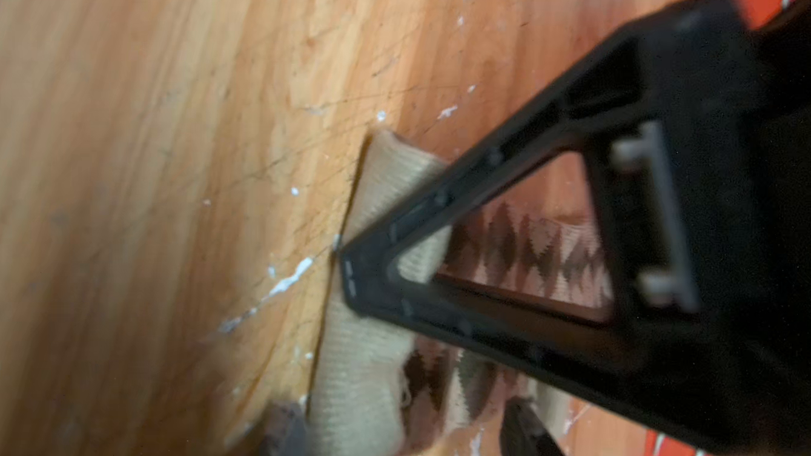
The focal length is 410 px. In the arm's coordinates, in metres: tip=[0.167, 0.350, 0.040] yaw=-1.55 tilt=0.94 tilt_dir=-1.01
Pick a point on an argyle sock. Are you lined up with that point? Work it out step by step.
Argyle sock: pixel (360, 404)
Going straight down, the gripper lands at: (356, 399)
Error right in the image ≈ 0.001 m
Error up in the image ≈ -0.002 m
Image right, in the arm's axes = (cos(yaw), sin(yaw)) = (cos(-1.55), sin(-1.55)) = (0.021, -1.000)
Image up, in the arm's axes = (-sin(yaw), cos(yaw)) = (1.000, 0.021)
Move = error right × image right + error up × image up = 0.001 × (0.021, -1.000) + (-0.002) × (1.000, 0.021) = (-0.002, -0.001) m
Goal = tip + move = (0.167, 0.350) + (-0.002, -0.001) = (0.165, 0.349) m
Distance to move = √((-0.002)² + (-0.001)²) = 0.002 m
Lined up (within 0.02 m)? 0.002 < 0.02, so yes
